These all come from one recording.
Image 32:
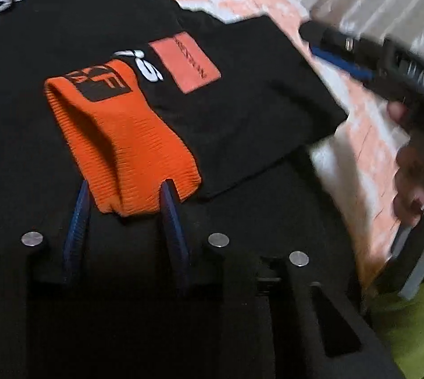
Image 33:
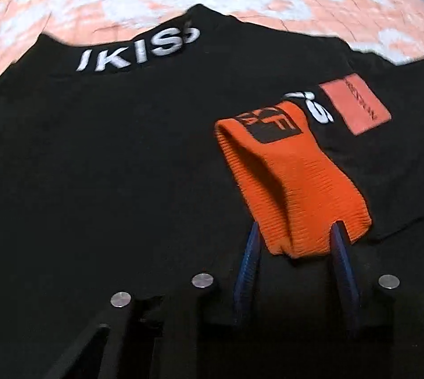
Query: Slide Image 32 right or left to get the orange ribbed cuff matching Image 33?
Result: right
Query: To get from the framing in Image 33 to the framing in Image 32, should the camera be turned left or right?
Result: right
